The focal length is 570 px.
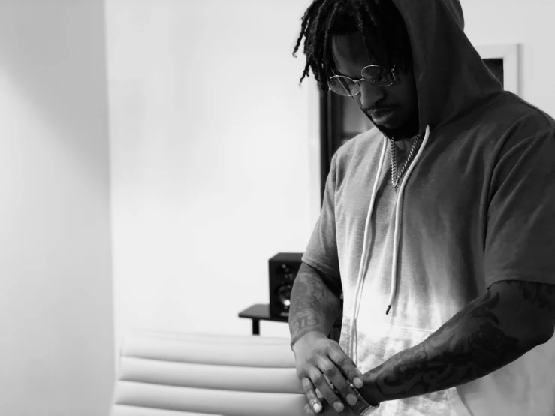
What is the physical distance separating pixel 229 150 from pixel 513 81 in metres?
1.35

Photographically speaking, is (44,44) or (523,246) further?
(44,44)

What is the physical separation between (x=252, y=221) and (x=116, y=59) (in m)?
1.15

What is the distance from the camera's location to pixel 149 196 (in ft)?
10.0

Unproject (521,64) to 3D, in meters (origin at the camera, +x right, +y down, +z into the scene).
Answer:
(1.00, -0.59, 2.32)

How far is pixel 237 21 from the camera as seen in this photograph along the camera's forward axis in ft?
9.20

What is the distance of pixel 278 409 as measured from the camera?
1.25 m

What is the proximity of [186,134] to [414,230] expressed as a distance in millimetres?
2165

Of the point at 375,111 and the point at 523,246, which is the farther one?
the point at 375,111

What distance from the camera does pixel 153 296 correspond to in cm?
313

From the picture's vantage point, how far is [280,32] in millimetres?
2734

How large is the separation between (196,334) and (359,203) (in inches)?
23.6

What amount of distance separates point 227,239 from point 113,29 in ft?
4.22

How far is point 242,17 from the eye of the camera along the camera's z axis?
2.79 m

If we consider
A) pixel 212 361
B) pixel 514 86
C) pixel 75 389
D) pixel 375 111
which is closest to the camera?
pixel 375 111

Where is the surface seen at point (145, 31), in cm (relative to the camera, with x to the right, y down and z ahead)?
(-70, -93, 299)

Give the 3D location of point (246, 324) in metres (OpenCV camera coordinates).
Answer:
(-0.16, 0.61, 2.97)

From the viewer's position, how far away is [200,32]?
2.88m

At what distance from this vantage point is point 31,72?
2590 millimetres

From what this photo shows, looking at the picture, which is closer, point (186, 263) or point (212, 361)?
point (212, 361)

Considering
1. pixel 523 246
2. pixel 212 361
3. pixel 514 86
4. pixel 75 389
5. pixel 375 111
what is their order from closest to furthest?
pixel 523 246, pixel 375 111, pixel 212 361, pixel 514 86, pixel 75 389

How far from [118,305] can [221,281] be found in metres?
0.67

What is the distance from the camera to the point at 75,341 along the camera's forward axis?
9.49 feet
